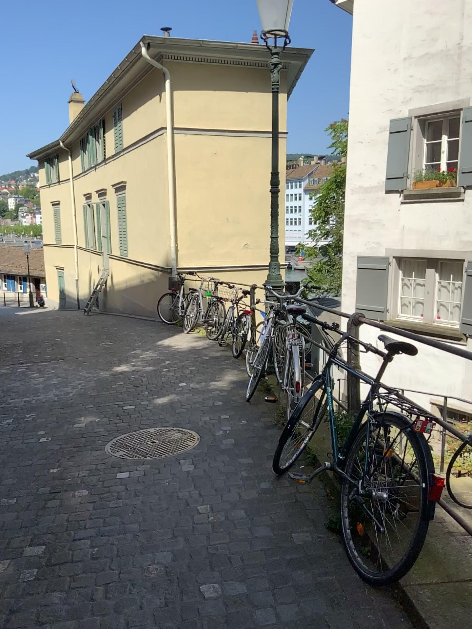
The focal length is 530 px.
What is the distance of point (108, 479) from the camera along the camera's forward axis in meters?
3.35

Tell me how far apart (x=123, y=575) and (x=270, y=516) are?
82cm

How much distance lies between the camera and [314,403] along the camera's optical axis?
3.44 m

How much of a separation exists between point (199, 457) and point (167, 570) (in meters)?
1.30

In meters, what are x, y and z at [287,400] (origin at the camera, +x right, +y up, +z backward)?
(0.42, -0.73, -4.37)

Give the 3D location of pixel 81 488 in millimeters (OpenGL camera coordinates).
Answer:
(-959, -1086, -3234)

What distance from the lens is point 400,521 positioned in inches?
99.9

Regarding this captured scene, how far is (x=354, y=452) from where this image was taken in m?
2.57

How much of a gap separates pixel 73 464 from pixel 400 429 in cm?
235

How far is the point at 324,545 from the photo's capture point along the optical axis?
2484mm

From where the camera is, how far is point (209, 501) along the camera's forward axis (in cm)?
297

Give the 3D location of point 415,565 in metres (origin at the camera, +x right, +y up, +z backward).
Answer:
(0.75, -1.07, -2.22)

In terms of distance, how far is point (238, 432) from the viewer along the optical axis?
4156 millimetres

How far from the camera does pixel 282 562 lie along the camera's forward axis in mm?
2363

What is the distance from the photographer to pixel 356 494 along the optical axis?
248 cm

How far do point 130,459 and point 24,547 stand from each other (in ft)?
3.65
